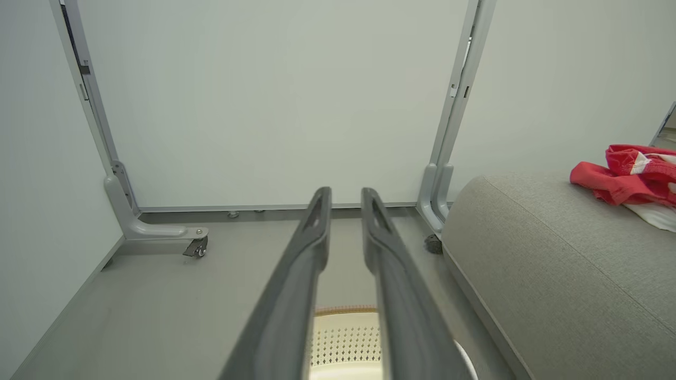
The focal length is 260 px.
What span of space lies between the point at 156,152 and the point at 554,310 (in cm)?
95.8

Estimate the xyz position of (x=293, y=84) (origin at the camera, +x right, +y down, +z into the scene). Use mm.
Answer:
(-121, -263, 702)

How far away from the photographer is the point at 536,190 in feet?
1.722

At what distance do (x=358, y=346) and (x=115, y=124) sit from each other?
0.809 meters

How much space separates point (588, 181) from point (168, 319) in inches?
37.07

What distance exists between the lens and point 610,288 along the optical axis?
33.9cm

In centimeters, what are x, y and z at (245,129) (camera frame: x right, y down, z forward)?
(-26.5, -15.0, 73.5)

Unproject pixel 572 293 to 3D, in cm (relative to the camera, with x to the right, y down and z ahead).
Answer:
(35.1, 16.9, 37.3)

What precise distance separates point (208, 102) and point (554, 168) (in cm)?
122.5

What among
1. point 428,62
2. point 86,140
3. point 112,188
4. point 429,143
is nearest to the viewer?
point 86,140

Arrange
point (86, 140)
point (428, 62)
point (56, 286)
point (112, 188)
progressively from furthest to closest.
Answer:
point (428, 62) > point (112, 188) > point (86, 140) > point (56, 286)

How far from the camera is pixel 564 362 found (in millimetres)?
366

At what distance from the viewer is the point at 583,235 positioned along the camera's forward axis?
1.339 feet

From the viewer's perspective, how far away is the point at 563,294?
38.4 cm

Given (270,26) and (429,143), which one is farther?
(429,143)

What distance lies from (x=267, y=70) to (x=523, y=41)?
74.4 cm

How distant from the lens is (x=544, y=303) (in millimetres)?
408

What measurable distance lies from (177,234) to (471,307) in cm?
81.6

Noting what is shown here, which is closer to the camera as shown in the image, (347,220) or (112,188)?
(112,188)

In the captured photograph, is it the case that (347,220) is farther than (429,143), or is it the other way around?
(347,220)

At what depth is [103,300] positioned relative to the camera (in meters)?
0.600

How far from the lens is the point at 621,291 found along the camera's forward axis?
1.082 feet

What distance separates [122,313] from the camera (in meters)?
0.578
